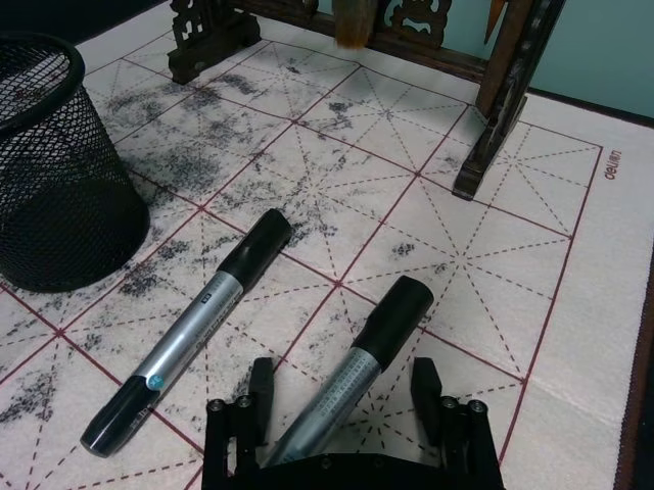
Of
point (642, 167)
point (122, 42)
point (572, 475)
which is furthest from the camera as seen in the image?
point (122, 42)

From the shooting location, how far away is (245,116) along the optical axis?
30.6cm

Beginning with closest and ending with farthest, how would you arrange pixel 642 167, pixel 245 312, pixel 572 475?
pixel 572 475
pixel 245 312
pixel 642 167

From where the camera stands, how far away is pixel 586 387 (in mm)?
180

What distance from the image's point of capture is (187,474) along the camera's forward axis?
160 millimetres

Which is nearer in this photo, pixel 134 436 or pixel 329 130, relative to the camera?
pixel 134 436

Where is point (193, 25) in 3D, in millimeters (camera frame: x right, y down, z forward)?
(-105, -177, 320)

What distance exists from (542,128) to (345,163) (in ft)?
0.51

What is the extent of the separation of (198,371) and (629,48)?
1.204ft

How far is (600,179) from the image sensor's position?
26.4 centimetres

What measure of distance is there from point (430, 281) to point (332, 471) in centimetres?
13.3

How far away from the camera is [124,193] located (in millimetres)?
215

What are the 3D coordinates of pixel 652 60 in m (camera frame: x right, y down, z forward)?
(0.241, -0.136, 0.294)

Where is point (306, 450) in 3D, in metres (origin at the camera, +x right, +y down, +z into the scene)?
(-0.007, 0.081, 0.157)

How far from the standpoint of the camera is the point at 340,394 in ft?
0.55

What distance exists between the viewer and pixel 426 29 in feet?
0.82

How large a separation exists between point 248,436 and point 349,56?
1.082 feet

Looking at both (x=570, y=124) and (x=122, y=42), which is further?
(x=122, y=42)

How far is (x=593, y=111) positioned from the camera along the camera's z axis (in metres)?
0.32

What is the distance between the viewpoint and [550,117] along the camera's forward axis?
1.010ft

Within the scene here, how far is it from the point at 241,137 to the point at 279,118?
3.3 cm

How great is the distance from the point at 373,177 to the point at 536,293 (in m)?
0.12

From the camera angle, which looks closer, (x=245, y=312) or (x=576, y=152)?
(x=245, y=312)
